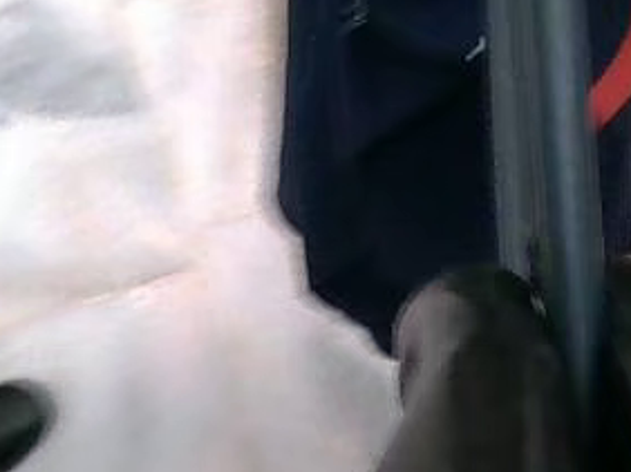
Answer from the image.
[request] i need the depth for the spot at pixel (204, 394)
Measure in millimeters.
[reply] Roughly 824 millimeters
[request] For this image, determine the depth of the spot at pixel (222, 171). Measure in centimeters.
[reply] Roughly 93.3 centimeters
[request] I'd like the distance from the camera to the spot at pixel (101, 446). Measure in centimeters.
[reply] Roughly 81.1 centimeters
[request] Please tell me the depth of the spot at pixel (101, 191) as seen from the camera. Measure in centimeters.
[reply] Roughly 93.2 centimeters
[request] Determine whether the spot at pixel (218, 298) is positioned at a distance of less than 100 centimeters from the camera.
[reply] Yes
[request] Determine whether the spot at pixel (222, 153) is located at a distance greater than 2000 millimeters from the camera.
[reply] No
